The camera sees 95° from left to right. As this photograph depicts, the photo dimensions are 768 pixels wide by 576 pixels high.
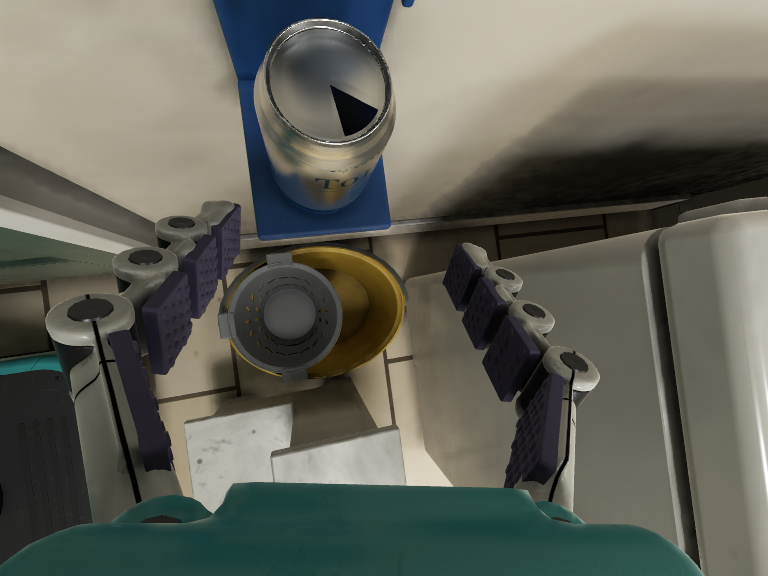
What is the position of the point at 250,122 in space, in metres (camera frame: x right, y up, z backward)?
(-0.096, 0.119, -0.254)

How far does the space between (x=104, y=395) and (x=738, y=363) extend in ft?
1.103

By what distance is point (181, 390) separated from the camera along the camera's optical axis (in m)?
0.926

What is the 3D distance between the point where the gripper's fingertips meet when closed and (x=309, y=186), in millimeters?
65

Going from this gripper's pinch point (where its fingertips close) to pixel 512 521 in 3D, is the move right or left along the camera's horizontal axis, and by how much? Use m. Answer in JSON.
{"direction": "right", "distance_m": 0.031}

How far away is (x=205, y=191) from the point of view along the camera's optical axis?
0.509 metres

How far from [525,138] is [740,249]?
0.294 metres

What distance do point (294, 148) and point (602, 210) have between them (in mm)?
1234

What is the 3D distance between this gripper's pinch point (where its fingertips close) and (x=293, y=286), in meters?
0.704

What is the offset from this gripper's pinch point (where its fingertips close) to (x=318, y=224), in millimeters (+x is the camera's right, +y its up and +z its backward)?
(-35, 34, -114)

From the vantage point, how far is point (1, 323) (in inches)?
33.38

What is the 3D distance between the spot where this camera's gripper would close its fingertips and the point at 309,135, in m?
0.056

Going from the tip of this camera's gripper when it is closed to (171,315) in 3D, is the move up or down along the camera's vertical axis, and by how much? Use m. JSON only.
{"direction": "down", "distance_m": 0.020}

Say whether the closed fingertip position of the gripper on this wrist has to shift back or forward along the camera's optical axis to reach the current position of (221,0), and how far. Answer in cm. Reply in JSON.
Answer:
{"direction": "forward", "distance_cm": 4.0}

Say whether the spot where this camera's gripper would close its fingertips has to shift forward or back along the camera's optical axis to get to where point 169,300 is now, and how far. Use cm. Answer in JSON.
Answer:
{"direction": "back", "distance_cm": 6.1}

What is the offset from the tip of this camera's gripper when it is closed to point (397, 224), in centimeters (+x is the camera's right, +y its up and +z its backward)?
(4.8, 15.2, -77.0)

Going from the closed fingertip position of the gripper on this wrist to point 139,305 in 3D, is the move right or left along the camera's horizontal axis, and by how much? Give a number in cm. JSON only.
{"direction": "left", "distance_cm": 4.7}

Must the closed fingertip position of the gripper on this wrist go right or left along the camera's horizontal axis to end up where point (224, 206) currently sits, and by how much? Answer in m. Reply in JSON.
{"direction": "left", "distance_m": 0.046}

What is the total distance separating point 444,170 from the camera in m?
0.558

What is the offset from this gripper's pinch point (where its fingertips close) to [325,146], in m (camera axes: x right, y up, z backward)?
(-0.012, 0.048, -0.004)
